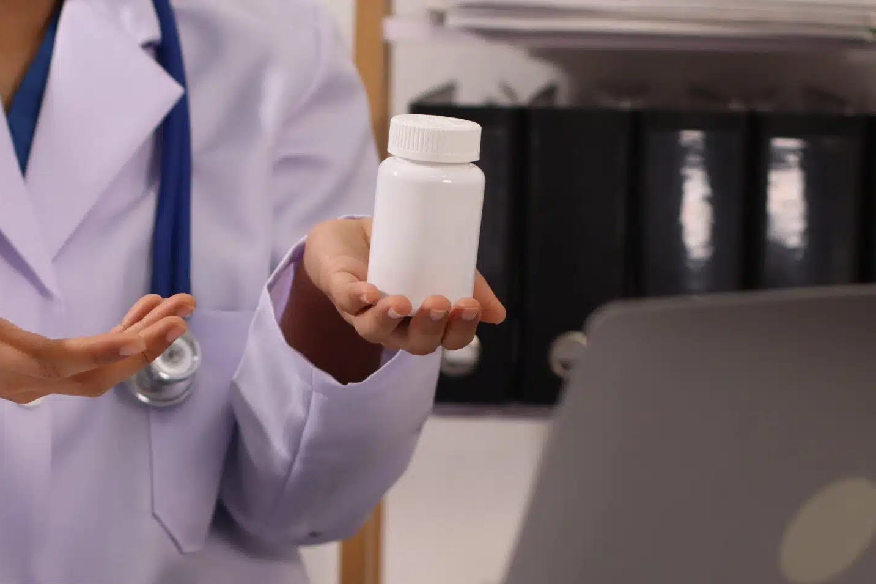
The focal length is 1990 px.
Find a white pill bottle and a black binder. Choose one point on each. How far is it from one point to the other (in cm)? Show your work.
White pill bottle: at (428, 210), depth: about 117.2 cm
Black binder: at (493, 254), depth: about 177.6 cm
Gap in the image plane: about 11.3 cm
Depth gap = 177.6 - 117.2 = 60.4 cm
Total distance = sqrt(gap in the image plane^2 + depth gap^2) = sqrt(11.3^2 + 60.4^2) = 61.4 cm
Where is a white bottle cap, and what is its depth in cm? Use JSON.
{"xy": [434, 139], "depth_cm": 115.0}
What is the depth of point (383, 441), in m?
1.42
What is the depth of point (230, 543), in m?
1.55
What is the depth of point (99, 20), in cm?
152.1
